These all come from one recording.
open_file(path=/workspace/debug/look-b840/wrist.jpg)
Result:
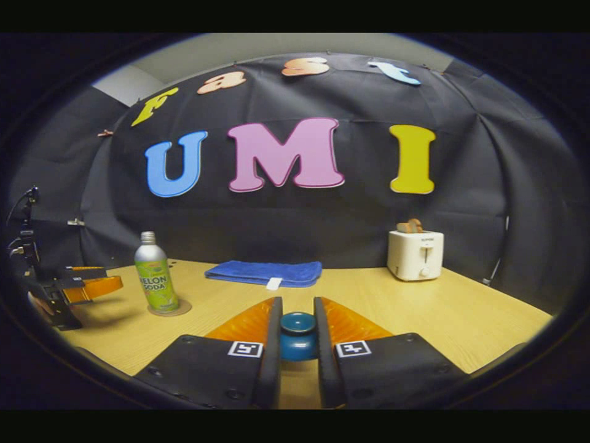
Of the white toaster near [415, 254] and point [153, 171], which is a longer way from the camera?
Point [153, 171].
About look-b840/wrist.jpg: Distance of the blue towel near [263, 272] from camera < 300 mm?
Nope.
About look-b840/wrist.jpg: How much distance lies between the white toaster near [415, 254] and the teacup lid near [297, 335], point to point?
418 mm.
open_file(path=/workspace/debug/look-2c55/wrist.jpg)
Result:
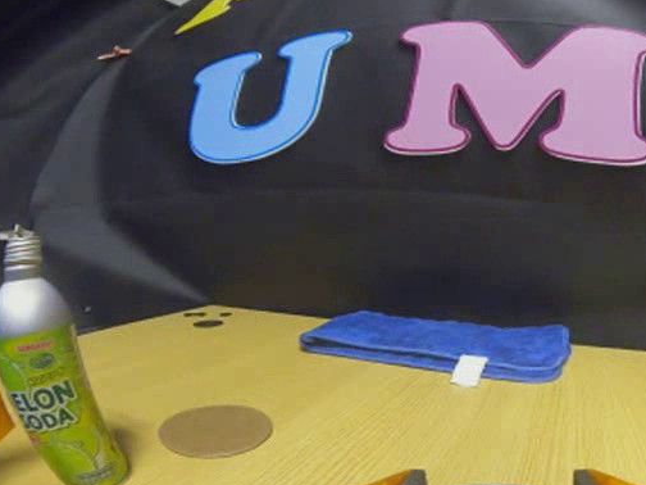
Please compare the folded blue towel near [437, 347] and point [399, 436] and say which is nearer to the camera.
Point [399, 436].
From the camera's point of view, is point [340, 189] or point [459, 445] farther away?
Point [340, 189].
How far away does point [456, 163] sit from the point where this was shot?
498 mm.
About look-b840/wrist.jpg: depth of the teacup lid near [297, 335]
92 mm.
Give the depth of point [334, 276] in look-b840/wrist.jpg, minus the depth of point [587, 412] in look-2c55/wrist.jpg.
264 mm.
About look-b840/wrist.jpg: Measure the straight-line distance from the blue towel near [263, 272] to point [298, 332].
458 mm.
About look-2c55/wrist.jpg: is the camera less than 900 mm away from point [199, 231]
Yep.
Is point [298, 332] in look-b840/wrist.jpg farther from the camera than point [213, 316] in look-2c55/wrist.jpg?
Nope.
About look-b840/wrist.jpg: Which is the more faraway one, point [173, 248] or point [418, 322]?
Point [173, 248].
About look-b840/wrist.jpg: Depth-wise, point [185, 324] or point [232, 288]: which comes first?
Point [185, 324].
